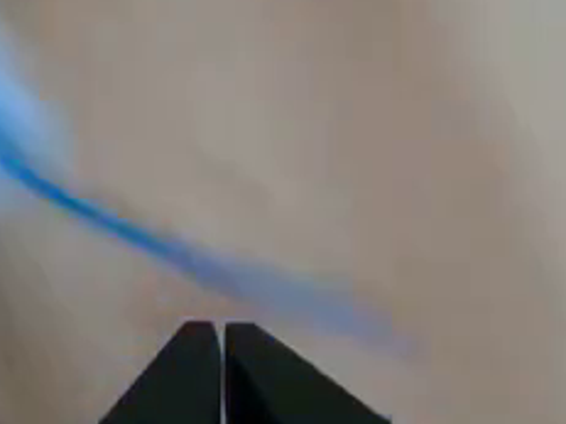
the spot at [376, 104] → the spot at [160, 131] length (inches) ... 2
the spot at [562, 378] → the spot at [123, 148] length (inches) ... 4
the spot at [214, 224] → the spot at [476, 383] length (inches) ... 3
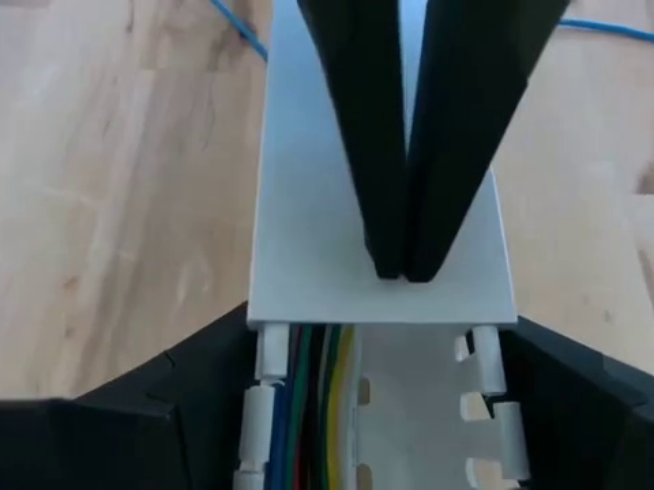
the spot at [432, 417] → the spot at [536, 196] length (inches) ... 3
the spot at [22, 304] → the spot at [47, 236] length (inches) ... 1
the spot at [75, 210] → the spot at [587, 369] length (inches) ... 6
